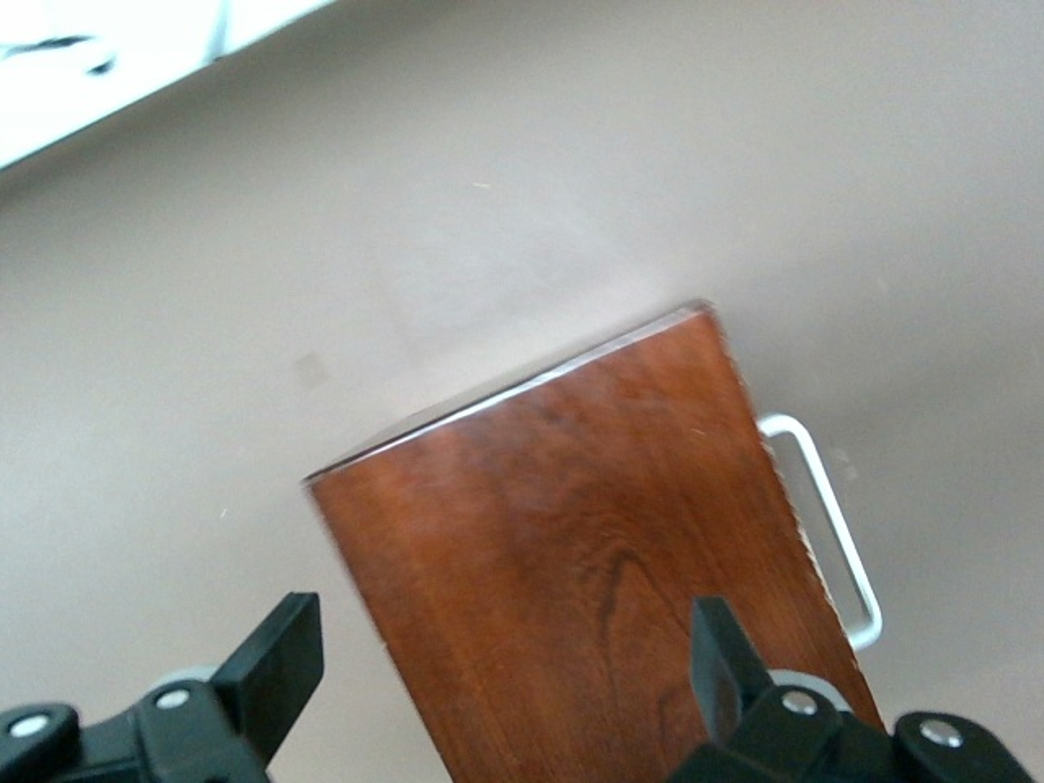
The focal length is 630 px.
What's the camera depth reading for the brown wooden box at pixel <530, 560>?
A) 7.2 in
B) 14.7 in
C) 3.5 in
B
